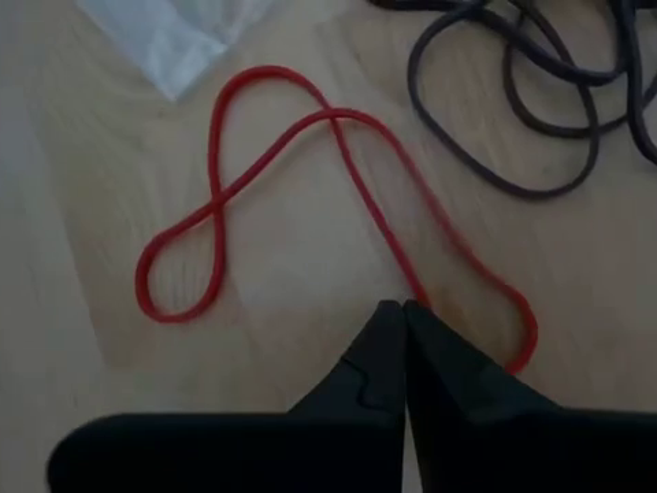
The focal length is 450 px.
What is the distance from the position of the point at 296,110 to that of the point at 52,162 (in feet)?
0.23

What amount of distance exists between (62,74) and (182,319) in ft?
0.25

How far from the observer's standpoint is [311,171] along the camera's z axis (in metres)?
0.11

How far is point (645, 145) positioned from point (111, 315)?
0.449 ft

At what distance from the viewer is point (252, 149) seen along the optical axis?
11.5 centimetres

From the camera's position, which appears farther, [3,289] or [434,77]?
[3,289]

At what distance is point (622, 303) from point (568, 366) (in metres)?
0.02

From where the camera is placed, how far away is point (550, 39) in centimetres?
10.2

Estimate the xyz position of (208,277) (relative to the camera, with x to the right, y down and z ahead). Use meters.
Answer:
(-0.030, 0.008, 0.116)

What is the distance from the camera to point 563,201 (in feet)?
0.33

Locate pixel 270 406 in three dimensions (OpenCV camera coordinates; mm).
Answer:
(-14, 39, 111)

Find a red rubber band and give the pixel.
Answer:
(253, 170)

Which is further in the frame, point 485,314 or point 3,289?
point 3,289

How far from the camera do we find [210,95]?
119mm

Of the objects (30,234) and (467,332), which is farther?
(30,234)

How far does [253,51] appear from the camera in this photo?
0.12 metres

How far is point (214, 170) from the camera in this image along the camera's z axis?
117mm

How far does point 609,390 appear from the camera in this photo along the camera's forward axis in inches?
3.75
